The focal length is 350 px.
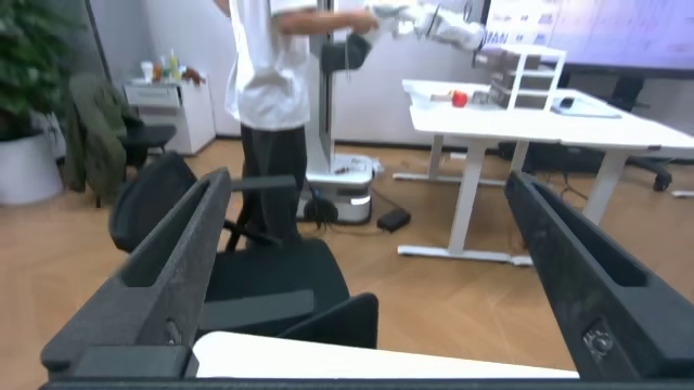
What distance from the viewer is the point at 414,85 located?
2.240m

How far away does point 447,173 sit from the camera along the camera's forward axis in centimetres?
276.1

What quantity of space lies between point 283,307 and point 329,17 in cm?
99.0

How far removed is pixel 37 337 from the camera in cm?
133.8

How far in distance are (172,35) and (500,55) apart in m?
2.617

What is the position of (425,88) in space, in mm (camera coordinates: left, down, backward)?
(-525, -655, -2165)

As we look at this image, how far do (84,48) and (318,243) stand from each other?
2400 millimetres

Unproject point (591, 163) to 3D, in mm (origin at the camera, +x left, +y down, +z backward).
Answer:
(-2028, -252, -2809)

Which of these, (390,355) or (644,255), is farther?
(644,255)

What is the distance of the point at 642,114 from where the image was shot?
2.876m

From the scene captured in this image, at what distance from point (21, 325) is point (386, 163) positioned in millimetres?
2416

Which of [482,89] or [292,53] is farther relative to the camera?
[482,89]

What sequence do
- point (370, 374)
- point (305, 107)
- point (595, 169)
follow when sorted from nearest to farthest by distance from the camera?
point (370, 374) → point (305, 107) → point (595, 169)

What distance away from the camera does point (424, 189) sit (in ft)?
8.260

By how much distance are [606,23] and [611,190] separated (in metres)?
1.481

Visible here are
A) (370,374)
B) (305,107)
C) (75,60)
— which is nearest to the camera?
(370,374)

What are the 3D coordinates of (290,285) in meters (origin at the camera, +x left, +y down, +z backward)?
(0.144, 0.260, -0.998)

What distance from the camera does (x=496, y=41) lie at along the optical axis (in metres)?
2.438

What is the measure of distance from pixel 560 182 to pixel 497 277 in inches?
57.95

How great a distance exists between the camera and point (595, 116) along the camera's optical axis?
67.15 inches

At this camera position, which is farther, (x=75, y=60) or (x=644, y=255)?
(x=75, y=60)

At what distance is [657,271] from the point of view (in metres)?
1.775

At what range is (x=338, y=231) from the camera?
6.613 feet
